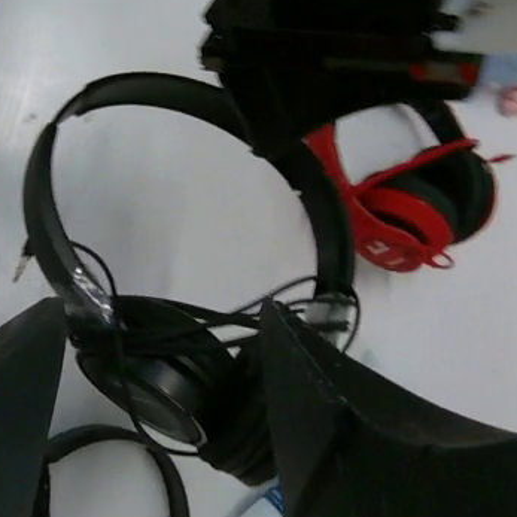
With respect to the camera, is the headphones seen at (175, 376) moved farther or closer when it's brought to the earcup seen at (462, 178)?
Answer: farther
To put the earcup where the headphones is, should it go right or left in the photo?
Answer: left
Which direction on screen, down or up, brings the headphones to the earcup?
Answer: up
